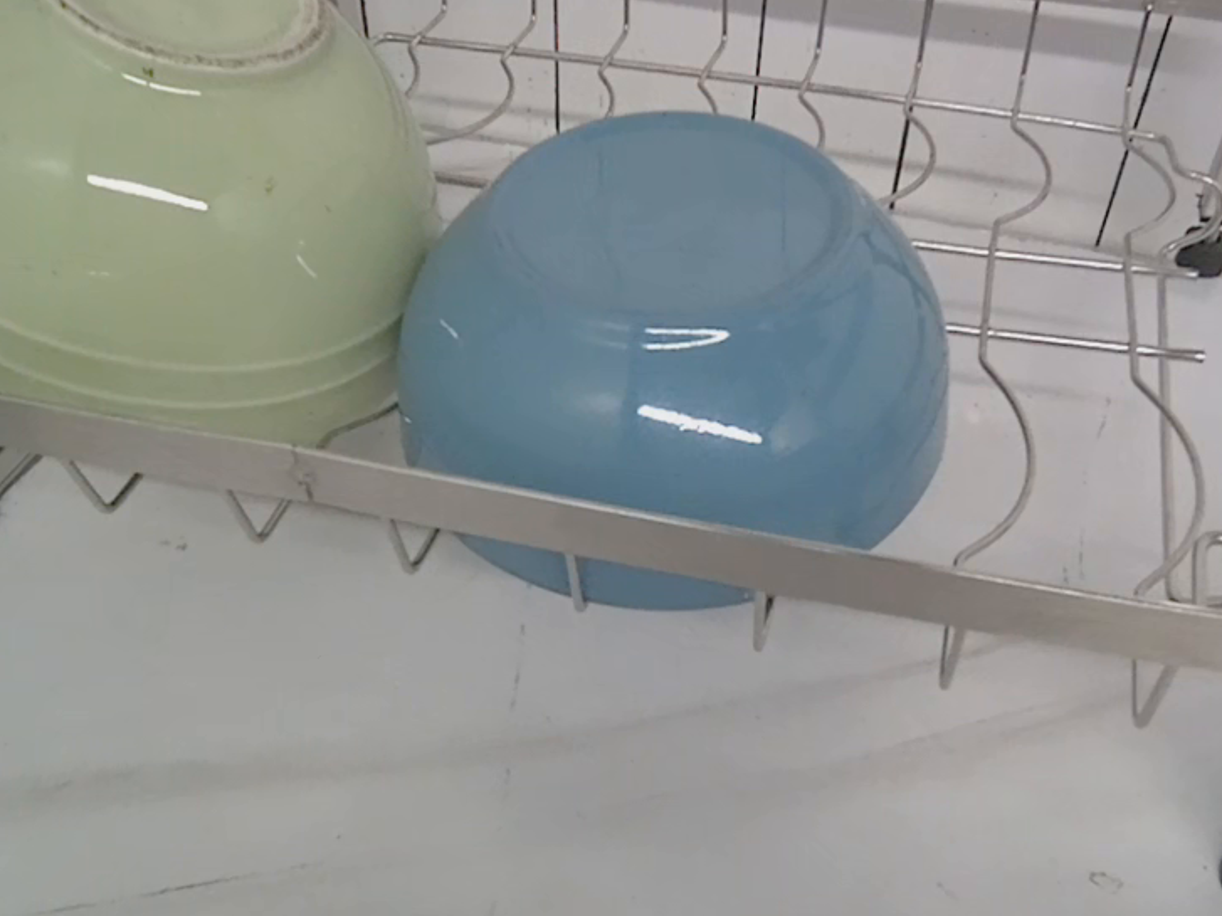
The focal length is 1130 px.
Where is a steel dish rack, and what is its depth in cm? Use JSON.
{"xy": [760, 547], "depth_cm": 17.6}
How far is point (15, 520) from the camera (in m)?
0.263
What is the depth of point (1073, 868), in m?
0.221
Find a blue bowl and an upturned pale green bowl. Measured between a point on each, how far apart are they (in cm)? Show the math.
Blue bowl: at (676, 357), depth ≈ 18.3 cm
Upturned pale green bowl: at (133, 180), depth ≈ 18.4 cm
Gap in the image plane ≈ 9.3 cm
Depth gap = 18.4 − 18.3 = 0.1 cm
Straight-line distance = √(gap in the image plane² + depth gap²) = √(9.3² + 0.1²) = 9.3 cm
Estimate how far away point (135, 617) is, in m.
0.246
